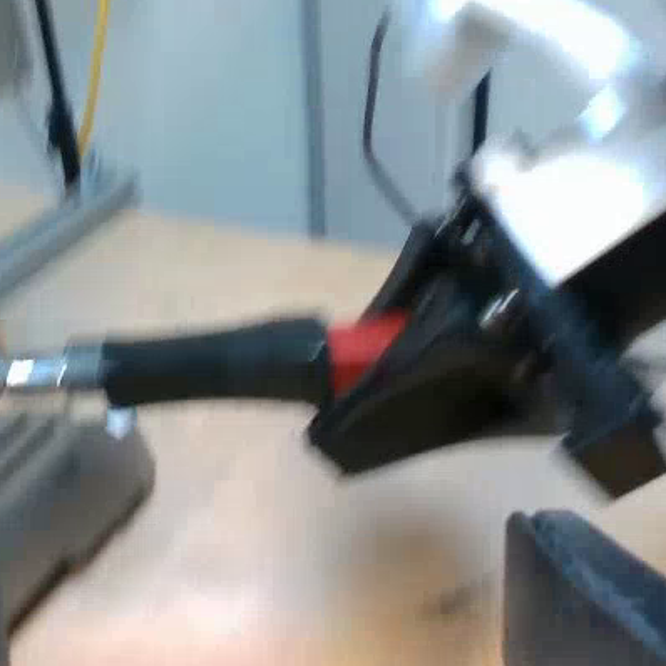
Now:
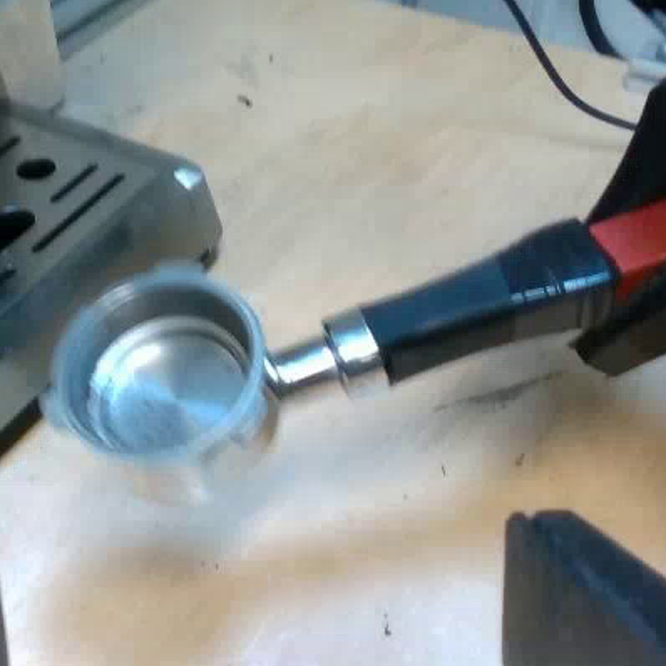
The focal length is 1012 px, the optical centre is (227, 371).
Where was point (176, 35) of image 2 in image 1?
[102, 283]
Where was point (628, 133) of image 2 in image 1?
hidden
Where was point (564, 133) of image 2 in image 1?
hidden
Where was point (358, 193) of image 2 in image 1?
[284, 415]
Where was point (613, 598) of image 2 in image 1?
on the gripper
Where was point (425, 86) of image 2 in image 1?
[337, 310]
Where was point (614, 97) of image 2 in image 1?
hidden
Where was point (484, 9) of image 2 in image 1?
[390, 229]
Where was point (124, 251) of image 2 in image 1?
[60, 496]
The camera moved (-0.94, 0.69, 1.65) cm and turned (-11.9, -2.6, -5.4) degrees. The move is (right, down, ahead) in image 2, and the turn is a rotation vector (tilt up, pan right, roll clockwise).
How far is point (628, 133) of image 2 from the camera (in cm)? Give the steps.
Match in image 1: hidden, so can't triangulate
Estimated depth ≈ 58.7 cm
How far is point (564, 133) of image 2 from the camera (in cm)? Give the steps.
Match in image 1: hidden, so can't triangulate
Estimated depth ≈ 59.0 cm
